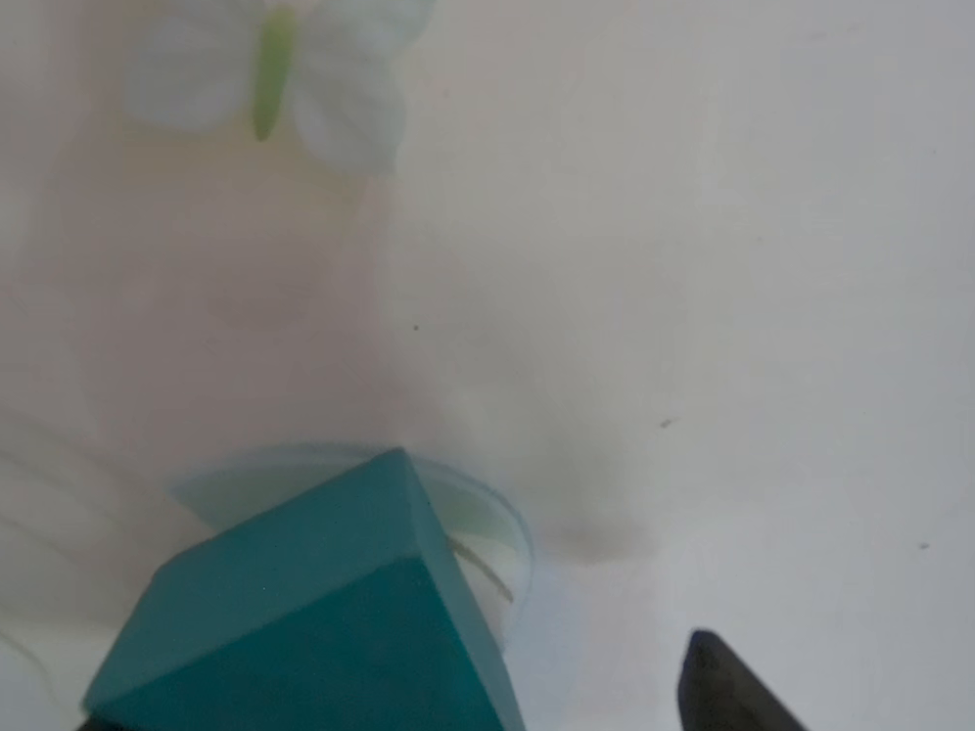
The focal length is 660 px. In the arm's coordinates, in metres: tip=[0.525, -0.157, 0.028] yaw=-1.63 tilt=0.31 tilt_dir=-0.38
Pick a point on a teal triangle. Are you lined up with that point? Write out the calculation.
Teal triangle: at (332, 651)
Going straight down, the gripper lands at: (447, 675)
Error right in the picture ≈ -0.015 m
Error up in the picture ≈ 0.015 m
Picture right, in the arm's axes = (cos(yaw), sin(yaw)) = (cos(-1.63), sin(-1.63)) = (-0.059, -0.998)
Picture up, in the arm's axes = (-sin(yaw), cos(yaw)) = (0.998, -0.059)
Move = error right × picture right + error up × picture up = -0.015 × (-0.059, -0.998) + 0.015 × (0.998, -0.059) = (0.016, 0.014) m
Target = tip + move = (0.525, -0.157) + (0.016, 0.014) = (0.541, -0.143) m
Distance to move = √(0.016² + 0.014²) = 0.021 m
Lined up (within 0.02 m)? 0.021 ≥ 0.02, so no
